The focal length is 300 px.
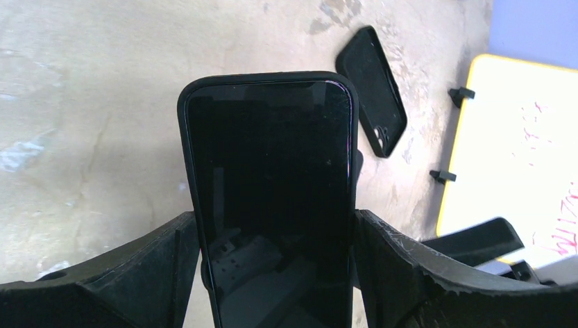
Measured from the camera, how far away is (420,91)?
44.8 centimetres

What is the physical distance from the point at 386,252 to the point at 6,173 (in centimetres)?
18.1

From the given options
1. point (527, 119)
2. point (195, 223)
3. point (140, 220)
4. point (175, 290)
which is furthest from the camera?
point (527, 119)

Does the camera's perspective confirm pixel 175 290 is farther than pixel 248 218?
No

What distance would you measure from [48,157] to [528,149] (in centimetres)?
62.5

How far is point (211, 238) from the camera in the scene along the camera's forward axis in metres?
0.14

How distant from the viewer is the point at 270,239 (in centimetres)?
14.0

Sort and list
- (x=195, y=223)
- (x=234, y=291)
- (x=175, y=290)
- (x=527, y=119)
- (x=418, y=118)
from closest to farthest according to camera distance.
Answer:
1. (x=175, y=290)
2. (x=195, y=223)
3. (x=234, y=291)
4. (x=418, y=118)
5. (x=527, y=119)

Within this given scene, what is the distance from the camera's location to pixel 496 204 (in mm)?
483

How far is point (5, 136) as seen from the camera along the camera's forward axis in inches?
5.79

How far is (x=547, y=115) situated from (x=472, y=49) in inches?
7.37

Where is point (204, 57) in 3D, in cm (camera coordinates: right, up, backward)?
(-6.0, 7.5, -21.1)

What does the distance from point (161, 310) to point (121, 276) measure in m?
0.03

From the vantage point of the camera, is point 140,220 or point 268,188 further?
point 140,220

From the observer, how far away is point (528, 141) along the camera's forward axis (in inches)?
19.34

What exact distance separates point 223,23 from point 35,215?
0.17 metres

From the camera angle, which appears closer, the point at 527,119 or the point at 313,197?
the point at 313,197

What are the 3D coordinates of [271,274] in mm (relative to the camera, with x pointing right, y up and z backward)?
(-9, -54, -147)

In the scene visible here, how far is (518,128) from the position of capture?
0.50 meters

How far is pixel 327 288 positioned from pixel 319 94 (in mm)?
97

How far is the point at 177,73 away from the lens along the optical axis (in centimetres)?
20.0

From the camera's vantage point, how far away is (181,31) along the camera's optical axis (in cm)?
19.9

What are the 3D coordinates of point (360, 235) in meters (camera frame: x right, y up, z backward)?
(0.032, -0.032, -0.132)
